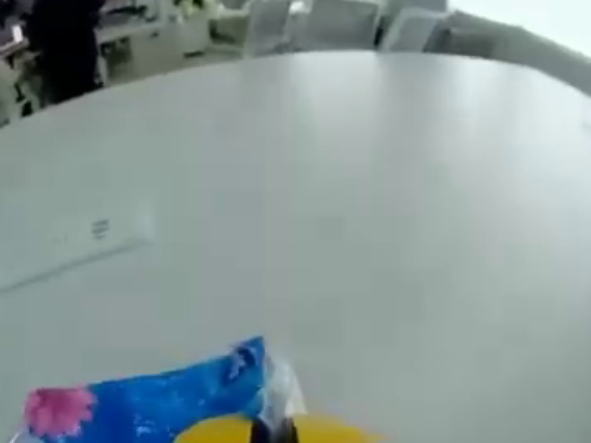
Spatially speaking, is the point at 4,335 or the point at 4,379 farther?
the point at 4,335

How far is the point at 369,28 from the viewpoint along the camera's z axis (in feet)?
6.24

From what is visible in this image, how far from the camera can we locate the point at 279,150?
355mm

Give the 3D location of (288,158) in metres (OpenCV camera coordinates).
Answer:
(-0.006, -0.062, 0.340)

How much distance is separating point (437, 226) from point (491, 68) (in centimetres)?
101.0

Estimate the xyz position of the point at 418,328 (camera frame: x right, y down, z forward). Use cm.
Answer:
(7.1, 5.9, 18.3)

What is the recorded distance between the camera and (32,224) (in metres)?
0.26

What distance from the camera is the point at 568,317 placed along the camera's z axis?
0.18m

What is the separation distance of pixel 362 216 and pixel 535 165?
283mm

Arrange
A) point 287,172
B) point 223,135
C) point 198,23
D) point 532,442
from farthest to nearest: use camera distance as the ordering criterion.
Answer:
point 198,23 > point 223,135 > point 287,172 > point 532,442

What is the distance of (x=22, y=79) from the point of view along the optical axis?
168.7cm

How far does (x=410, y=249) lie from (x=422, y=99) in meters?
0.39

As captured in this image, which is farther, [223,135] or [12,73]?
[12,73]

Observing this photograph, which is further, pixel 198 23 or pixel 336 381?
pixel 198 23

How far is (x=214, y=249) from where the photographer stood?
0.23m

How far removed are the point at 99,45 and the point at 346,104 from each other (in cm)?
254.8

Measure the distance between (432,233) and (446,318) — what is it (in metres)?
0.08

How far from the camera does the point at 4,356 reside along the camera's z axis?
153mm

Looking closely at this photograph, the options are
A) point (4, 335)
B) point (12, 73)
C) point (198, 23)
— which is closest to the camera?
point (4, 335)

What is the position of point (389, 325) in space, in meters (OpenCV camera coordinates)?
(0.053, 0.057, 0.185)

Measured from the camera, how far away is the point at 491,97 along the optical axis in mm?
602

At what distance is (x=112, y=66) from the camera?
7.692 ft

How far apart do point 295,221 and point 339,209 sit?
3.8cm
